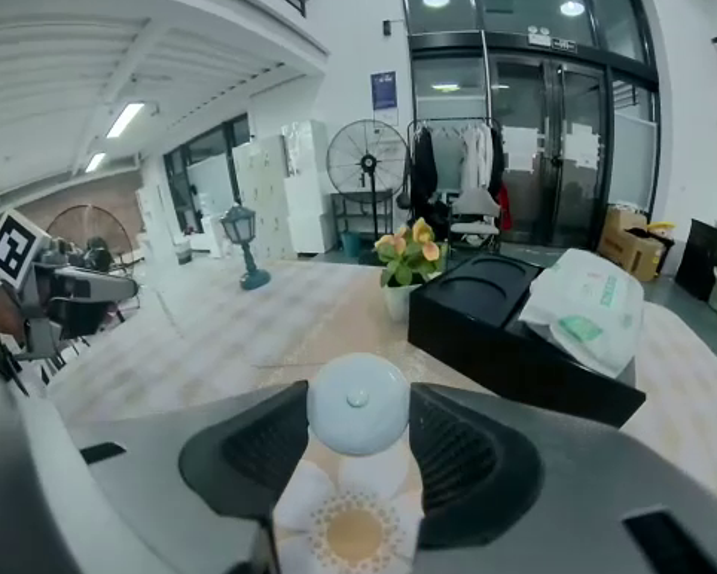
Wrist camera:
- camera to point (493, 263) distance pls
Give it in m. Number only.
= 0.33
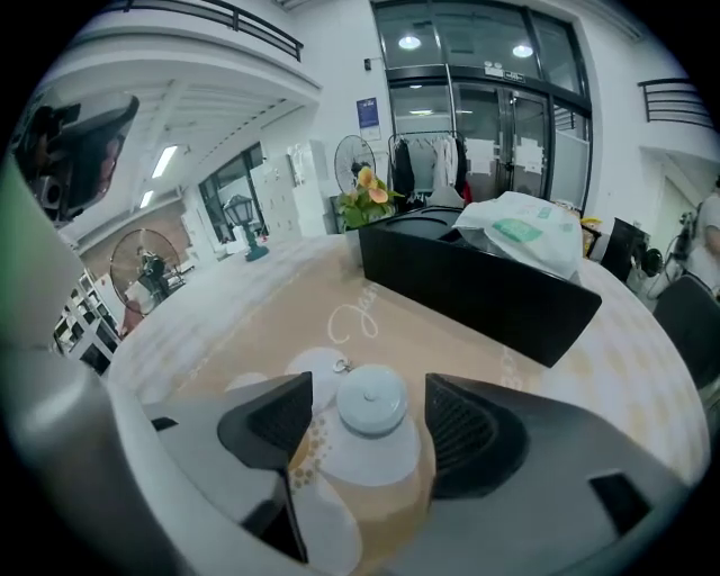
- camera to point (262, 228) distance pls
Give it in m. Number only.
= 3.95
